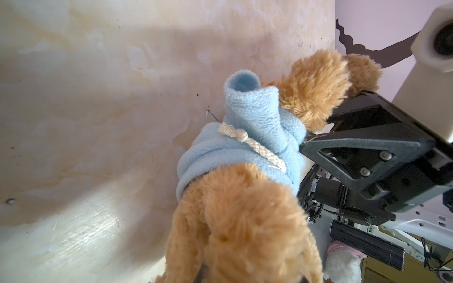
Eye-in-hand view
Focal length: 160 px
Would a robot that picked up the teddy bear and carried it to the cream drawstring need to move it farther from the camera or closer to the camera?
Answer:
farther
Moving the teddy bear toward the cream drawstring: up or down, as seen in the picture?
Answer:
up
